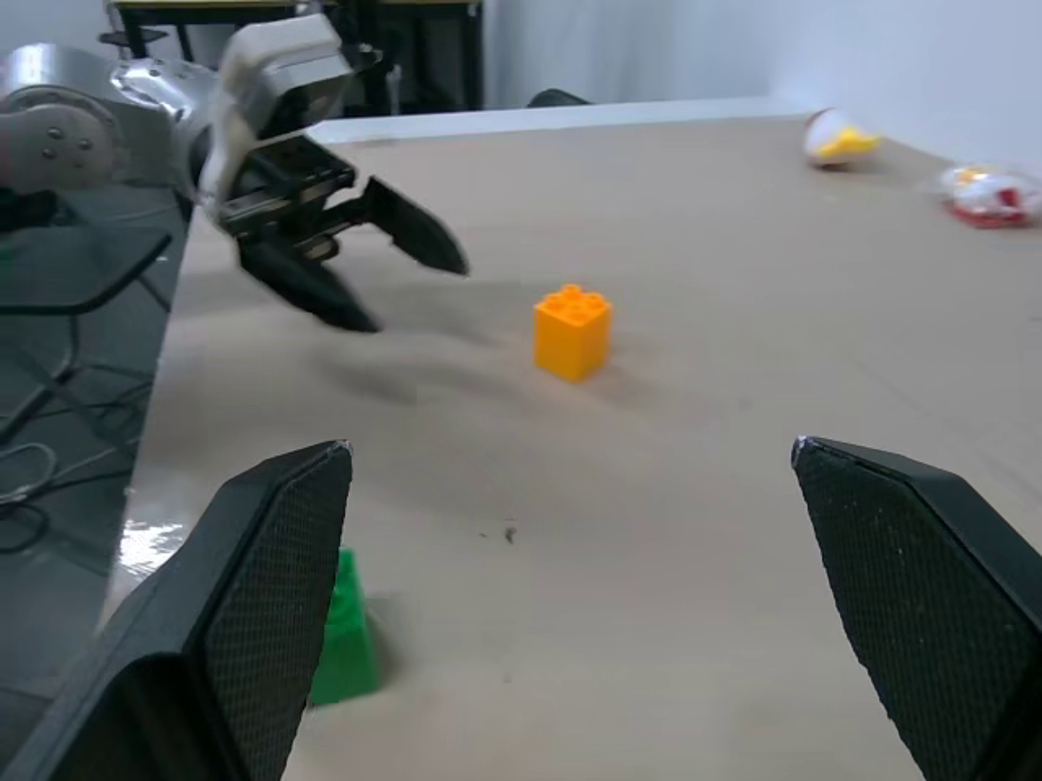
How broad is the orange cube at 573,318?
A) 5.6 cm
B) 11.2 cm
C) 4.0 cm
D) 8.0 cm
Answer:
C) 4.0 cm
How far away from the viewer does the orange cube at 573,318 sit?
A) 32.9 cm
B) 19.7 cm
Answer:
A) 32.9 cm
